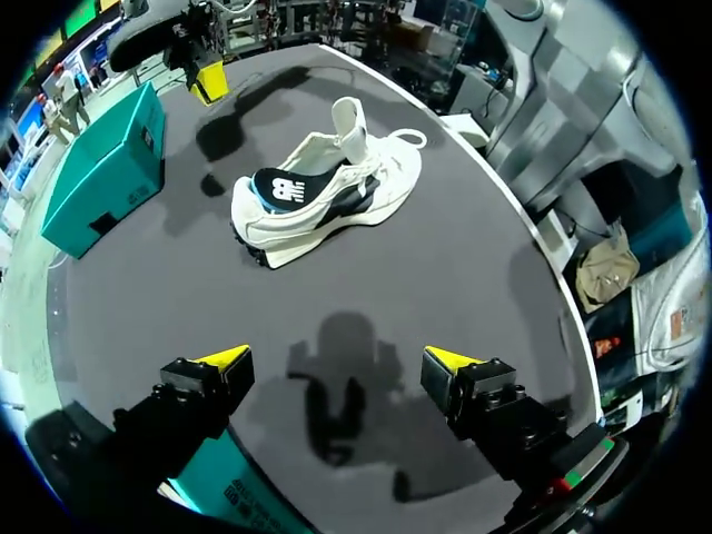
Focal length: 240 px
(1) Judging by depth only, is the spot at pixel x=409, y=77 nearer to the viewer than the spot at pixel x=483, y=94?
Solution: no
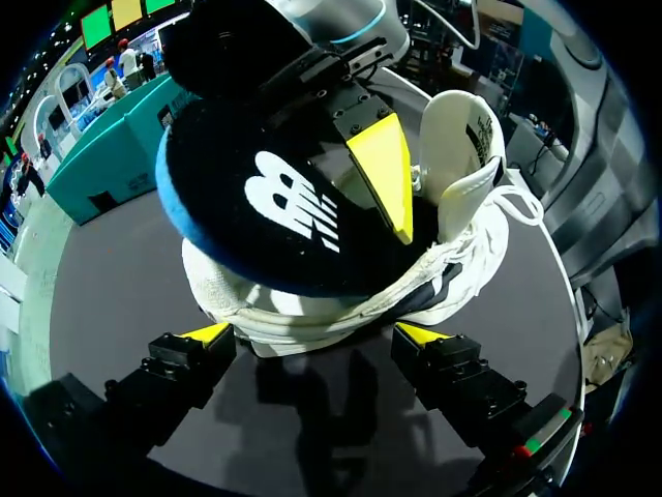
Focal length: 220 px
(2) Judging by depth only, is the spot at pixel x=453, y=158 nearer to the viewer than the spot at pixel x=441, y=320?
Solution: yes
